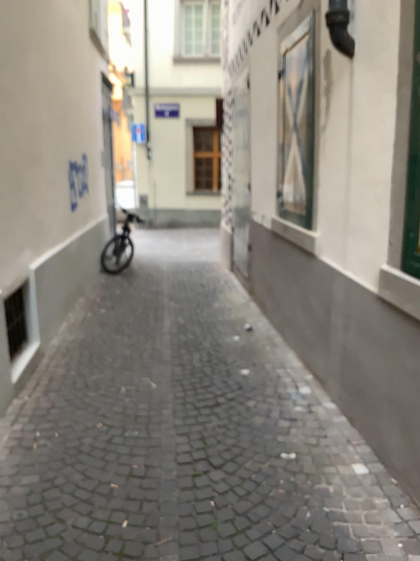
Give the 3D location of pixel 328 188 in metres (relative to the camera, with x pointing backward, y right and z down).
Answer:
(-3.15, 0.78, -0.60)

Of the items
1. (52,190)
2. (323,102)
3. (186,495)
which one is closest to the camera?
(186,495)

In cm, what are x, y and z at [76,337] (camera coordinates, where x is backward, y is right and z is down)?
(-427, -121, 53)

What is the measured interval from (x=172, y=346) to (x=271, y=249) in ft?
4.44

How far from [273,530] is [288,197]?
9.05 ft

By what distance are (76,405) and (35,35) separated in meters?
3.04

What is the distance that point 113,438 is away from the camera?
8.87ft

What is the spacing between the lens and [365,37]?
2471 millimetres

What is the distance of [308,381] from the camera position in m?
3.42

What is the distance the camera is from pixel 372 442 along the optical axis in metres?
2.52

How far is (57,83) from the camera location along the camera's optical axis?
4.75 meters

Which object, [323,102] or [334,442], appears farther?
[323,102]

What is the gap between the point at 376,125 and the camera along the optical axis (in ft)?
7.81

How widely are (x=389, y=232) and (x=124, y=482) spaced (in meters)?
1.76

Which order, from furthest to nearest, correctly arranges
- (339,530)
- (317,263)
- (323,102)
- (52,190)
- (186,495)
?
(52,190)
(317,263)
(323,102)
(186,495)
(339,530)

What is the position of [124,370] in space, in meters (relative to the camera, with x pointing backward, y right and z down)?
(-3.66, -0.66, 0.70)

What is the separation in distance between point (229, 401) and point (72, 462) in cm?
112

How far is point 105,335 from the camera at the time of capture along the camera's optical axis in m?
4.40

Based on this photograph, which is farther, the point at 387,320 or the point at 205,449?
the point at 205,449

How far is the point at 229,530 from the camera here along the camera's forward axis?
2.02 m

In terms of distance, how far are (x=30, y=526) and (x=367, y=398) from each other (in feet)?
5.73

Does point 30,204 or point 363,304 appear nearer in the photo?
point 363,304

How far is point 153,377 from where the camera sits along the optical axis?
3566 mm
